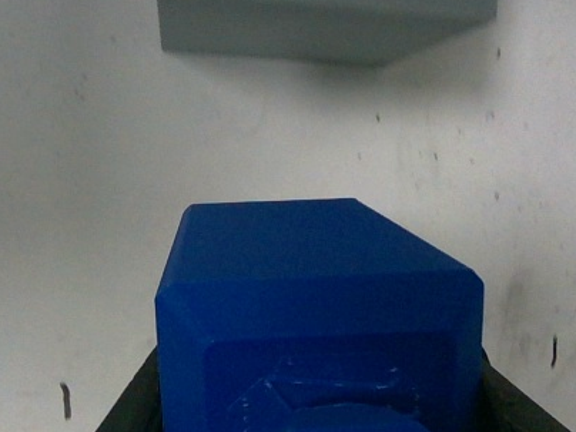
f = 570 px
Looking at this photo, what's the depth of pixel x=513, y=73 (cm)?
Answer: 24.6 centimeters
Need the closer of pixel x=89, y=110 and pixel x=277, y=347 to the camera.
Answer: pixel x=277, y=347
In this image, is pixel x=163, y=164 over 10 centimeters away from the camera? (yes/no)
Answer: yes
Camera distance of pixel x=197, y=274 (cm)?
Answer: 7.5 centimeters
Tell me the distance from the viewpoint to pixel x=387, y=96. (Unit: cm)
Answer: 23.4 centimeters
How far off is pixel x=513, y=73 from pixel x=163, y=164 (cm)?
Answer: 15.0 centimeters
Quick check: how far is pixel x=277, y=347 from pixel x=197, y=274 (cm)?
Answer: 1.5 centimeters
